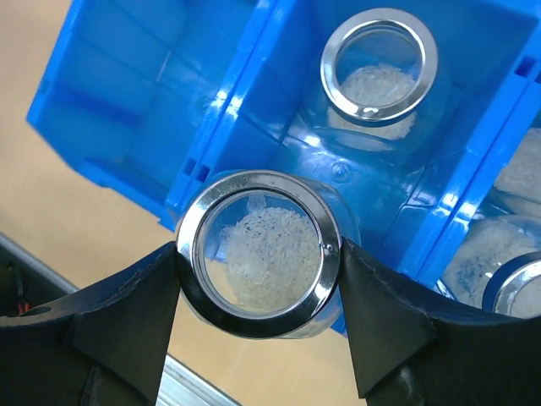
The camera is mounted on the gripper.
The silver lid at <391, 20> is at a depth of 19.5 centimeters.
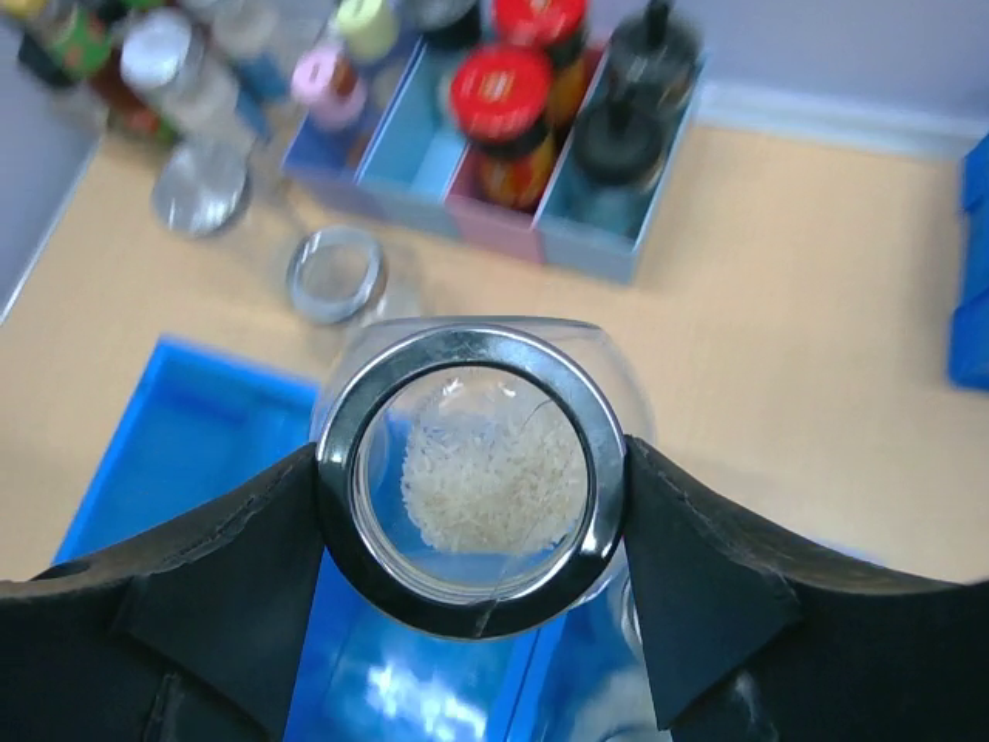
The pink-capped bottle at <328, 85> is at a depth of 44.6 centimeters.
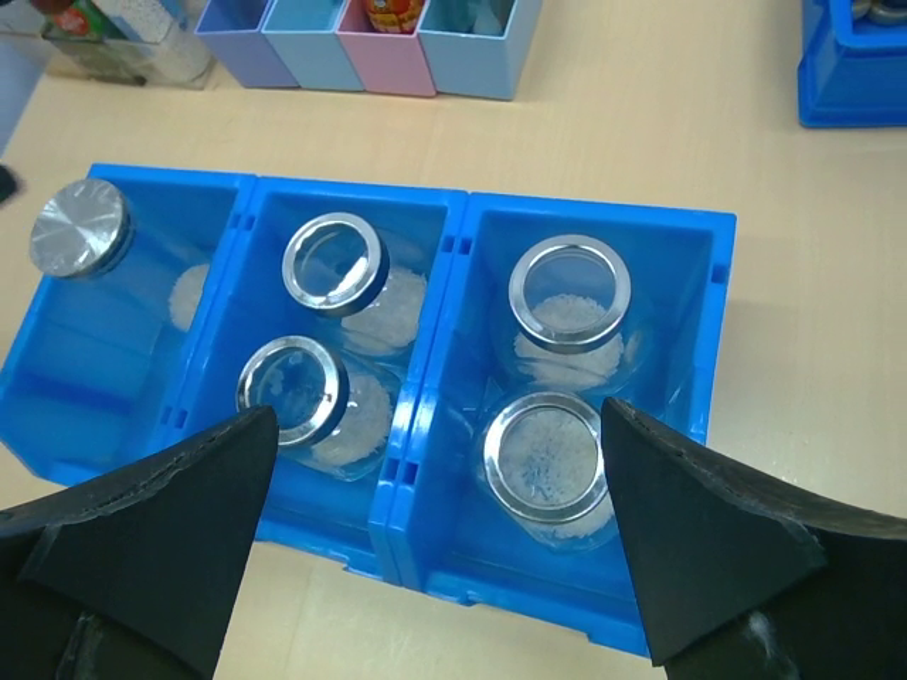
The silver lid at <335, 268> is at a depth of 36.2 centimeters.
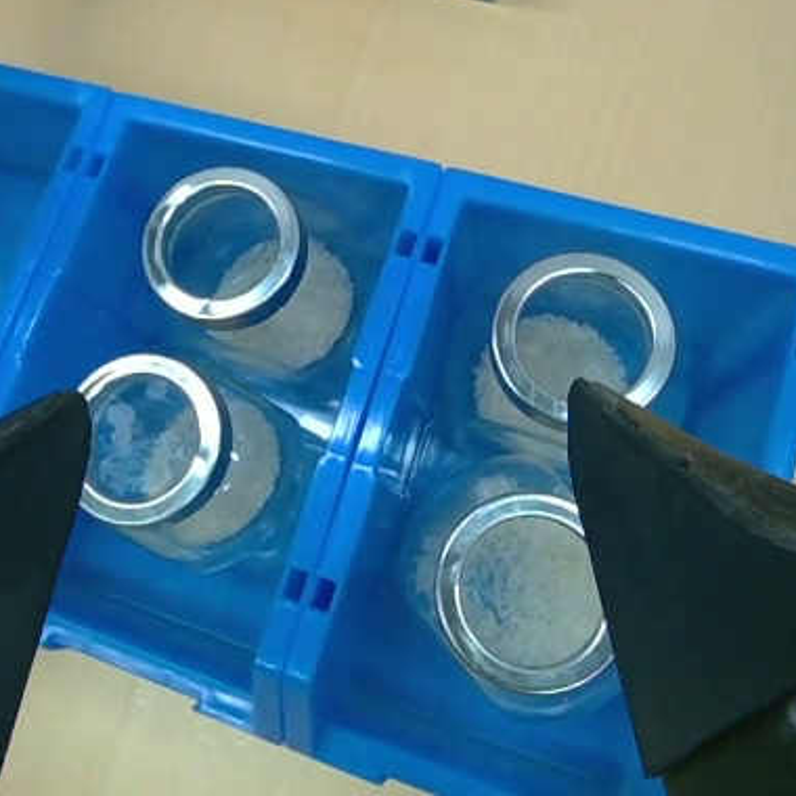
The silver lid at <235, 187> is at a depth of 34.6 centimeters.
